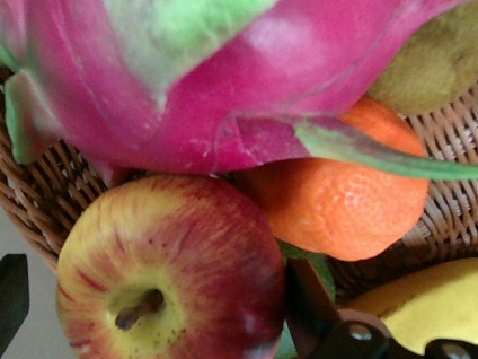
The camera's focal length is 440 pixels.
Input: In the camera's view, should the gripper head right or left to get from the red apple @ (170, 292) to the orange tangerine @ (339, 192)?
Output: Right
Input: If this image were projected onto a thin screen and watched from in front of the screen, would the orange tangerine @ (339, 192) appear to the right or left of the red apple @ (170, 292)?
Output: Right
